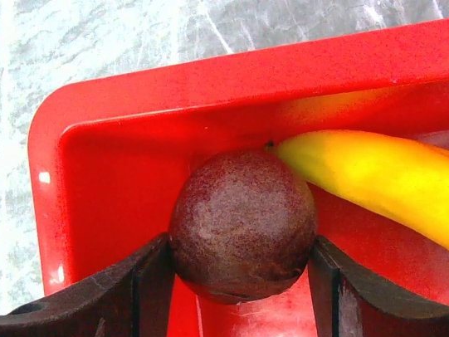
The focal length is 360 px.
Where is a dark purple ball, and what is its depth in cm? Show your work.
Pixel: (242, 220)
Edge pixels: (230, 152), (255, 300)
Apparent size = √((255 − 230)² + (300 − 152)²) = 150 px
Real size ≈ 5.1 cm
Depth = focal length × real size / apparent size = 360 × 5.1 / 150 = 12.2 cm
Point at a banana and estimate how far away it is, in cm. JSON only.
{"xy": [437, 199], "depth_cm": 12.0}
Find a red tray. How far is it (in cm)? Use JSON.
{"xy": [104, 149], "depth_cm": 12.5}
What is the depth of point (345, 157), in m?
0.130
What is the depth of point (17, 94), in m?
0.211
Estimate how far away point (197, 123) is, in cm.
11.5
